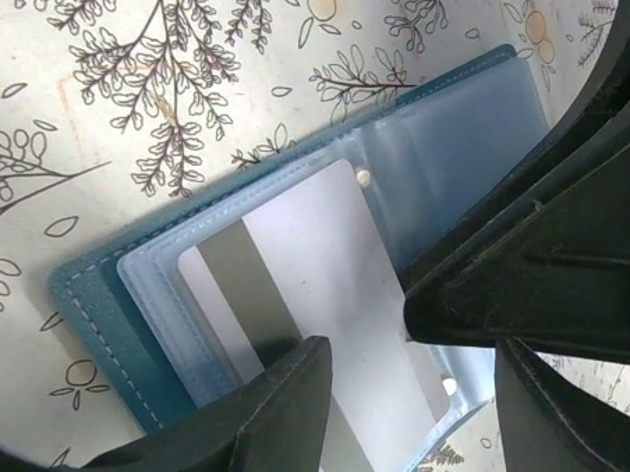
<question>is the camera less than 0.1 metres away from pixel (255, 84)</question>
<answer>Nope</answer>
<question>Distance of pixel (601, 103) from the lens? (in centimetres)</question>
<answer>16</answer>
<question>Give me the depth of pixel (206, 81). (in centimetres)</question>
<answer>15</answer>
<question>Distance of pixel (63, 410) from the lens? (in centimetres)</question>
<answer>13</answer>
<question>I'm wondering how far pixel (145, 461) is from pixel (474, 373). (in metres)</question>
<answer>0.14</answer>
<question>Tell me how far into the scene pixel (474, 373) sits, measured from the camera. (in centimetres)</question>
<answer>19</answer>
